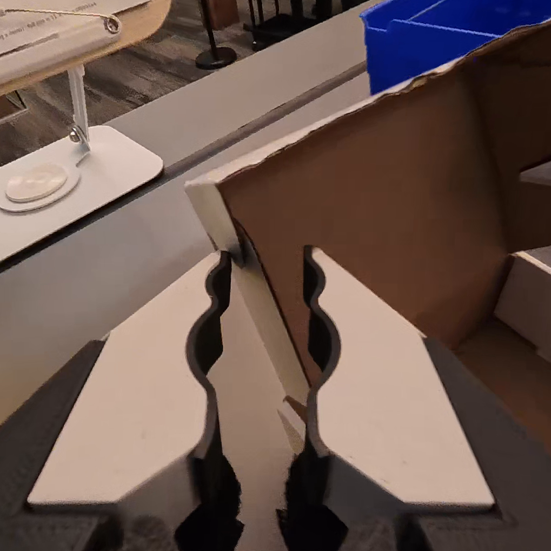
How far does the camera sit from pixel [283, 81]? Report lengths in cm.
56.5 cm.

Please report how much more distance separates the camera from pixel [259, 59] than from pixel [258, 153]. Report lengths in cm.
Looks like 48.1 cm.

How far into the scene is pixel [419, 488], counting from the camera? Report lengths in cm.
It's roughly 6.4 cm from the lens.

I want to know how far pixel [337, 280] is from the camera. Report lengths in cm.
Depth: 11.5 cm.

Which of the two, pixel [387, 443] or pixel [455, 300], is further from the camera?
I think pixel [455, 300].

